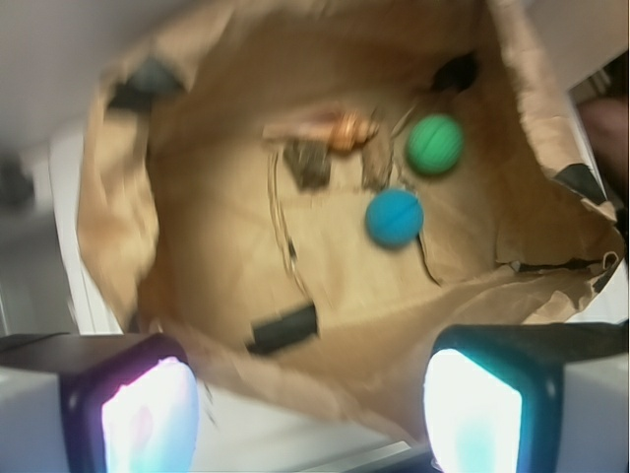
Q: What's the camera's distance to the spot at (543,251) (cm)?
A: 18.6 centimeters
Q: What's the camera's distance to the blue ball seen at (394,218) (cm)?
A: 21.3 centimeters
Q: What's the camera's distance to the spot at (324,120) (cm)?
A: 23.7 centimeters
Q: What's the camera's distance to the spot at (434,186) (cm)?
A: 24.8 centimeters
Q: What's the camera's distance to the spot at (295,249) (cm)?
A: 24.0 centimeters
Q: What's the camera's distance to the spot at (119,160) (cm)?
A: 13.8 centimeters
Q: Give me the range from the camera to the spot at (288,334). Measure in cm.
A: 23.0 centimeters
